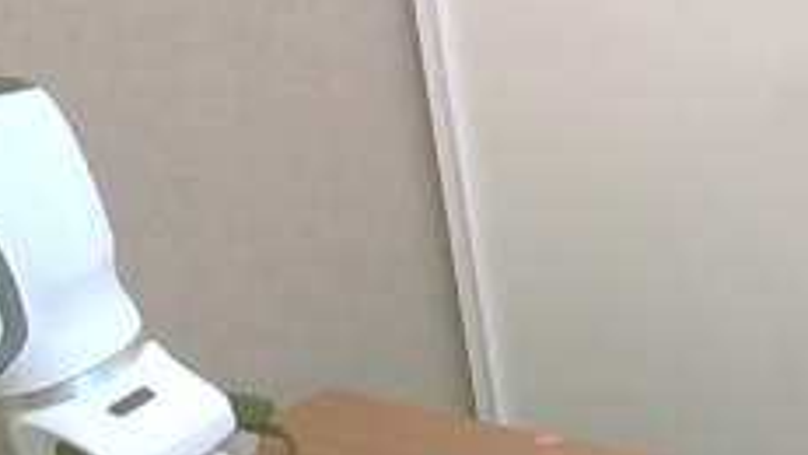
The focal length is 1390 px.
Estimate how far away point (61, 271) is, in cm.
60.1
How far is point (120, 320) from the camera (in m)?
0.632
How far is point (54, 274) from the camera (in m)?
0.599
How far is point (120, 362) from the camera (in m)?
0.627
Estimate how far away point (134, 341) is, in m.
0.638
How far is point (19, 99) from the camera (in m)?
0.592
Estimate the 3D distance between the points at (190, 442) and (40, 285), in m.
0.093
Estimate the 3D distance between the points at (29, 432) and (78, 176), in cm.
11.4
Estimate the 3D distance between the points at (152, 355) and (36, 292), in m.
0.071
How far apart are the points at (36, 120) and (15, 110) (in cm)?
1.0
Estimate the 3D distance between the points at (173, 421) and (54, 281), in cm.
7.9
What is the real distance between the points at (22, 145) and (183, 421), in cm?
13.6
